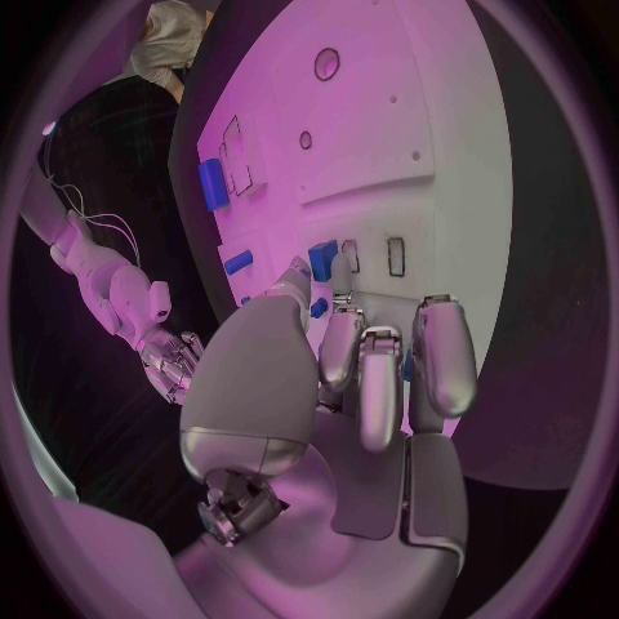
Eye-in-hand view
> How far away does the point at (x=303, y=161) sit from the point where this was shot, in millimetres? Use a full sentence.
The distance between the lens and the point at (x=303, y=161) is 128 millimetres.
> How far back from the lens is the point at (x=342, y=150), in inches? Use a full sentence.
From where the picture was taken, the point at (x=342, y=150) is about 4.2 inches away.
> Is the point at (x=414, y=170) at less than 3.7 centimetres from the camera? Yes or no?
No.
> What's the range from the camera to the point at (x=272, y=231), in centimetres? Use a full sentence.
In this image, the depth of the point at (x=272, y=231) is roughly 19.3 centimetres.
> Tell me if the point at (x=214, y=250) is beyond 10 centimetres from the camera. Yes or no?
Yes.
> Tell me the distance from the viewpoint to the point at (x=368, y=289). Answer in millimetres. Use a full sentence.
Seen from the camera, the point at (x=368, y=289) lies at a depth of 144 millimetres.
